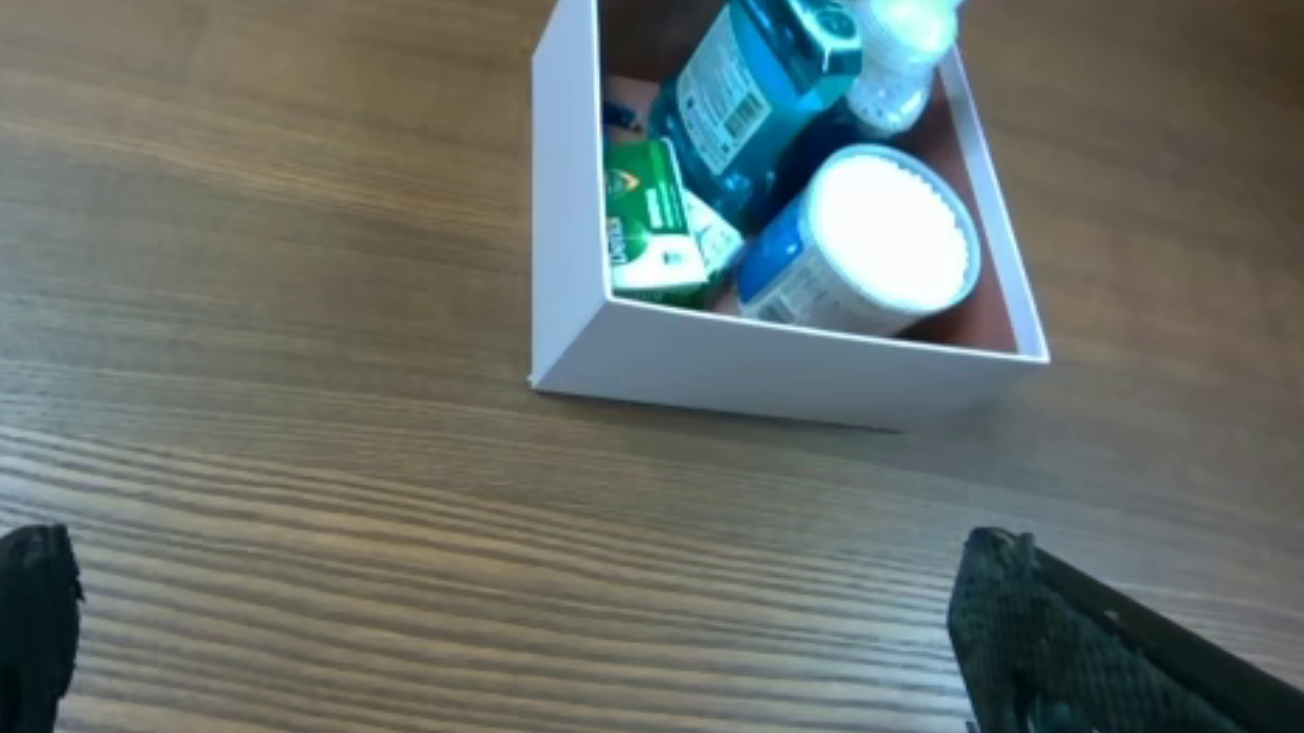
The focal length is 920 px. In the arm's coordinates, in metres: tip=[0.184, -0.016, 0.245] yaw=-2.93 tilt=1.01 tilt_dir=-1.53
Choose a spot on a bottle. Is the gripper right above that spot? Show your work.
Bottle: at (773, 69)
Where the gripper would land: (313, 714)
Gap right in the image ≈ 0.150 m
Gap up in the image ≈ 0.235 m
Image right, in the arm's axes = (cos(yaw), sin(yaw)) = (cos(-2.93), sin(-2.93)) = (-0.978, -0.210)
Image up, in the arm's axes = (-sin(yaw), cos(yaw)) = (0.210, -0.978)
Move = gap right × image right + gap up × image up = 0.150 × (-0.978, -0.210) + 0.235 × (0.210, -0.978) = (-0.097, -0.261) m
New position = tip + move = (0.184, -0.016) + (-0.097, -0.261) = (0.087, -0.277) m
Length of the move = √((-0.097)² + (-0.261)²) = 0.278 m
Lined up (within 0.02 m)? 0.278 ≥ 0.02, so no
